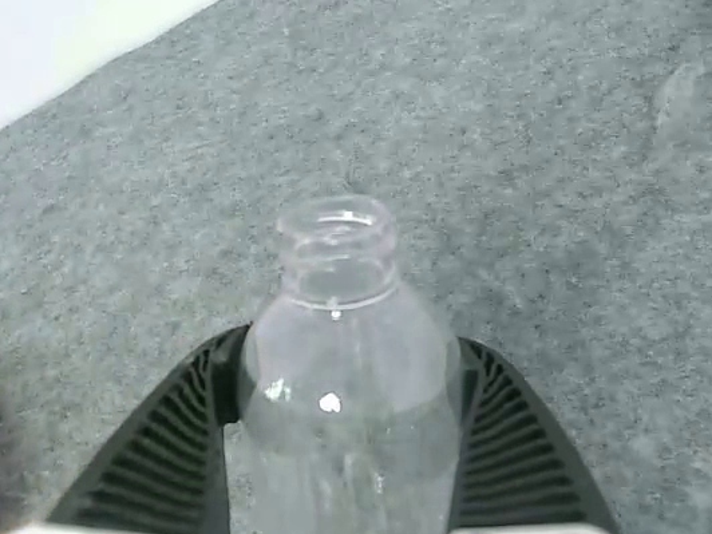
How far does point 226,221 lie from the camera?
31.9 centimetres

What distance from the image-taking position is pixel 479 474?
93 millimetres

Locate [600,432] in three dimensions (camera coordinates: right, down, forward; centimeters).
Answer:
(8.7, 5.9, 21.5)

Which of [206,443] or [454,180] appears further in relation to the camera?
[454,180]

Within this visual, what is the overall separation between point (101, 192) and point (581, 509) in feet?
1.084

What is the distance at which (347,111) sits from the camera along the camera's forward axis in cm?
32.8

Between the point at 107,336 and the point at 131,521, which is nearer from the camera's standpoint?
the point at 131,521

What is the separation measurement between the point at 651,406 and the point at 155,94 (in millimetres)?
324

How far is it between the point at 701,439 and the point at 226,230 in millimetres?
230

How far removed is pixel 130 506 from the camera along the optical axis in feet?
0.283

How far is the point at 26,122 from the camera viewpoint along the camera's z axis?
0.399 meters

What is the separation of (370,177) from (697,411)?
0.174 m

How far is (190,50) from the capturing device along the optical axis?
1.283ft

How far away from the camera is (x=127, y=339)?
302mm

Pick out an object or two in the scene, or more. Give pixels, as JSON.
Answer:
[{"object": "uncapped bottle", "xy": [337, 258]}]

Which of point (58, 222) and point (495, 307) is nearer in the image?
point (495, 307)

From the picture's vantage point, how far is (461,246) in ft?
0.884

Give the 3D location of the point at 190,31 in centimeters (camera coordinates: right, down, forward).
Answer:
(-10.9, -15.6, 40.0)
